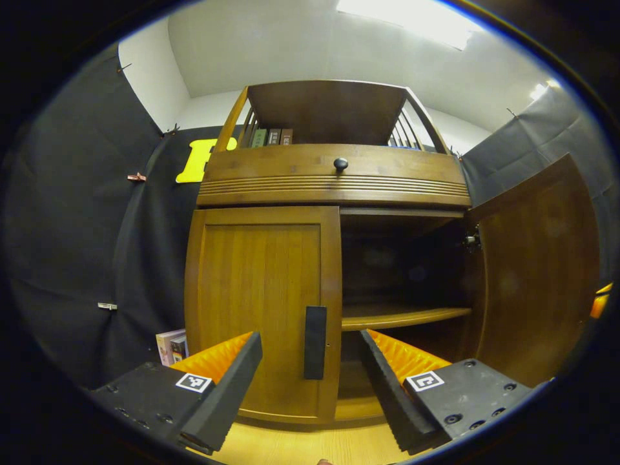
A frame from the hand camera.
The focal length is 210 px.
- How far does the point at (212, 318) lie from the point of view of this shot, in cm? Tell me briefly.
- Along the camera's viewing axis, the point at (212, 318) is 31.0 cm out.
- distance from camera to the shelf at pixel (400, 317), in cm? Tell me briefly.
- Measured from the camera, the shelf at pixel (400, 317) is 34.1 cm away.
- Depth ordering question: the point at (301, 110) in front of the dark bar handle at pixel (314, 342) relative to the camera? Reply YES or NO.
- NO.
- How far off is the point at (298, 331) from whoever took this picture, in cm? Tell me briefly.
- The point at (298, 331) appears at a camera distance of 30.3 cm.
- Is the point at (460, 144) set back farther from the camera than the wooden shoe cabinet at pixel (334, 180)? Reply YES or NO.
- YES.
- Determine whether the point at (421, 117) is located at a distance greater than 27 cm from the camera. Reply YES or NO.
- YES.
